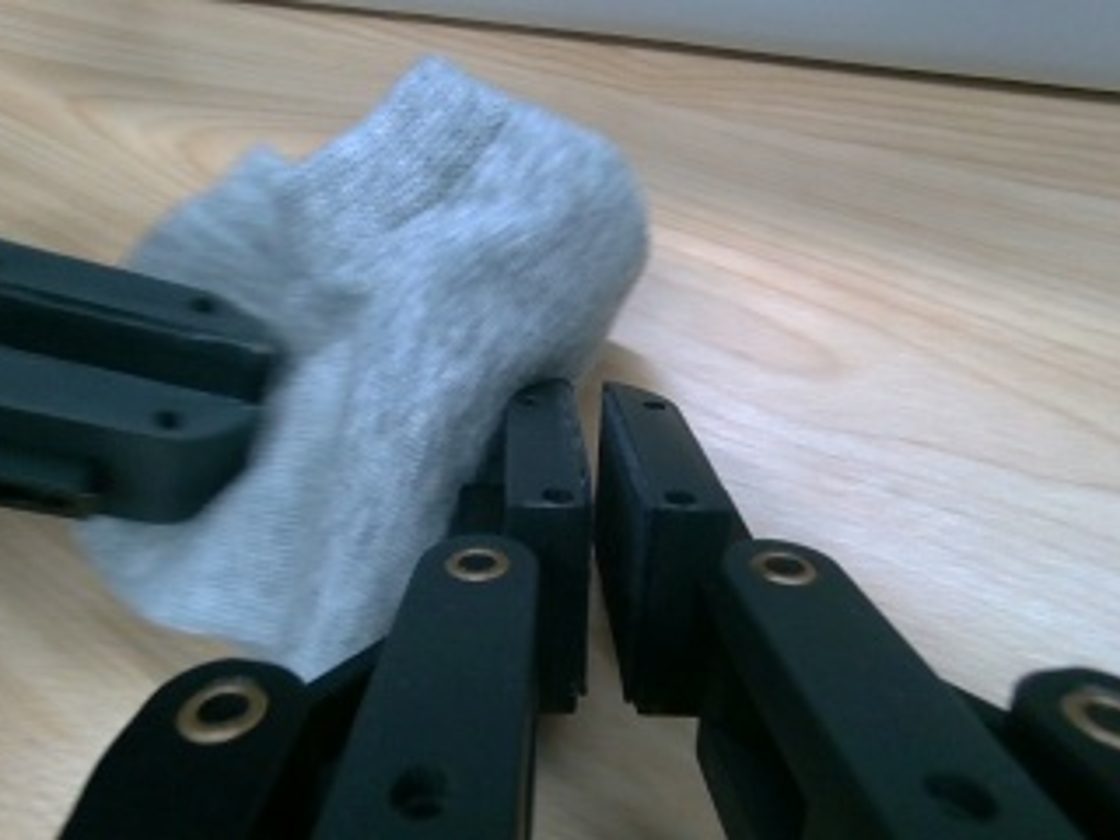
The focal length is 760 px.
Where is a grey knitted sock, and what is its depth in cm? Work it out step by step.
Location: (432, 253)
Edge pixels: (136, 604), (517, 102)
Size in the image = √((517 - 136)² + (604 - 102)²) = 630 px
Actual size ≈ 8.0 cm
Distance = focal length × actual size / size in the image = 760 × 8.0 / 630 = 9.7 cm
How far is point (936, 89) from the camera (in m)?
0.141
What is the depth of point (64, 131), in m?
0.193
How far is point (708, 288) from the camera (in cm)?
13.0
